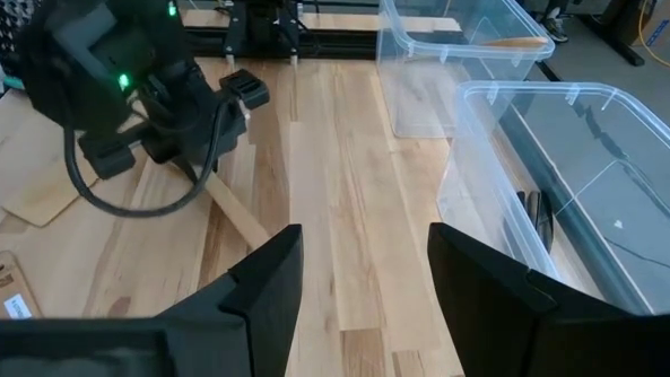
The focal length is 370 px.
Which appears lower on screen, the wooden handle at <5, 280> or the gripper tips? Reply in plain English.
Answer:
In the picture, the wooden handle at <5, 280> appears lower than the gripper tips.
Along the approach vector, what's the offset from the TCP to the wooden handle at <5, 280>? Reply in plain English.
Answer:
In the pointing direction, the distance still to close between the jaws and the wooden handle at <5, 280> is 0.182 m.
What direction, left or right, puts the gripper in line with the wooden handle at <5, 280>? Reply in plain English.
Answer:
To center on the wooden handle at <5, 280>, the arm must translate left.
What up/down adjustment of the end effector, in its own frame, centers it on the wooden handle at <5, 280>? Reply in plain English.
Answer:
The up/down offset of the wooden handle at <5, 280> from the tool axis, in the end effector's frame, is 0.153 m down.
